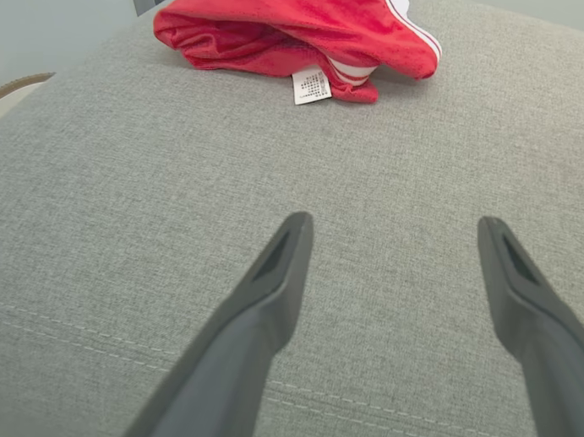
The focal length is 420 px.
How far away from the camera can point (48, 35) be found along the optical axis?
70.2 cm

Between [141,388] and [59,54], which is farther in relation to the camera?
[59,54]

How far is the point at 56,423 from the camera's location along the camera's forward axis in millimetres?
250

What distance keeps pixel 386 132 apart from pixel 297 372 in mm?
161

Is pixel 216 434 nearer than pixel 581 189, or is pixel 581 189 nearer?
pixel 216 434

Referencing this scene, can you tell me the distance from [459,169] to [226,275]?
15.4 centimetres

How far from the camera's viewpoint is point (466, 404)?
18.7 centimetres

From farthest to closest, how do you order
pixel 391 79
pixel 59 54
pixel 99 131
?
pixel 59 54 → pixel 391 79 → pixel 99 131

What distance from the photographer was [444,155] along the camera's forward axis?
258 mm

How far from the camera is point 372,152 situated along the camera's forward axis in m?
0.262

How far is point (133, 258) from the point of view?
23.1 cm

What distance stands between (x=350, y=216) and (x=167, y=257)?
98 millimetres

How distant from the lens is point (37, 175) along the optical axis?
0.866ft

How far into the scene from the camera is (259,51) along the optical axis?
303 mm

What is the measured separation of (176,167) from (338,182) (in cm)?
9.5

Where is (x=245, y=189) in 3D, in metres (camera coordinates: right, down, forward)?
(-0.025, -0.017, 0.248)

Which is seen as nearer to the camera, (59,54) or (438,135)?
(438,135)

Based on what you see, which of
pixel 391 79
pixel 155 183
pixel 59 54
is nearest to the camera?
pixel 155 183

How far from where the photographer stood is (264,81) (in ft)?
1.006

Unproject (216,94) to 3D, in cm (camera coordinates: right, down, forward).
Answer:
(-5.0, -8.6, 29.9)

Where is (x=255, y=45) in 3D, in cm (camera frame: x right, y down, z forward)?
(-2.5, -12.3, 30.2)

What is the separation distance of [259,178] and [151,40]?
0.606 ft

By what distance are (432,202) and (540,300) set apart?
0.173 meters
